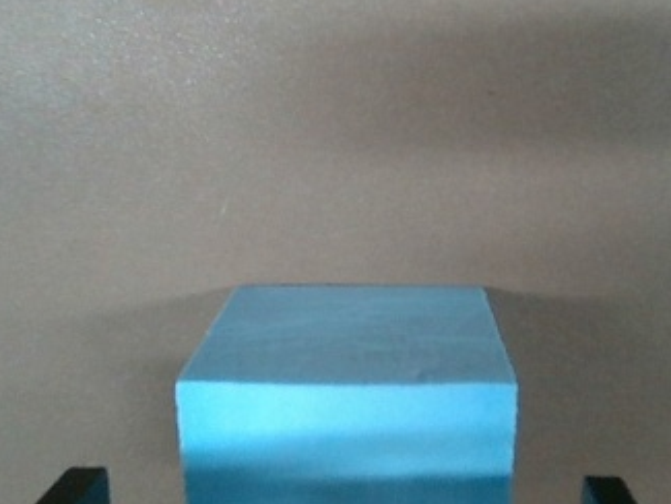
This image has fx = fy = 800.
- What distance is the point at (504, 267) from the camera at? Say it as you would aloud.
- One hundred eighty-five millimetres
- How much distance separates the camera from the point at (25, 323)? Say it as you would aloud.
- One hundred ninety-eight millimetres
- For this image, determine the depth of the point at (118, 211). Say it as you would aloud.
- One hundred ninety millimetres
- Judging from the image, how far is the point at (641, 281) from the point at (504, 267)? Say it as you would aloud.
- Thirty-two millimetres
- What's the length of the vector from the point at (480, 432) to the point at (118, 211)? Say it as you would aloud.
- One hundred four millimetres
- What's the camera depth reading for the point at (480, 432)? Say it as you would aloud.
- One hundred twenty-five millimetres
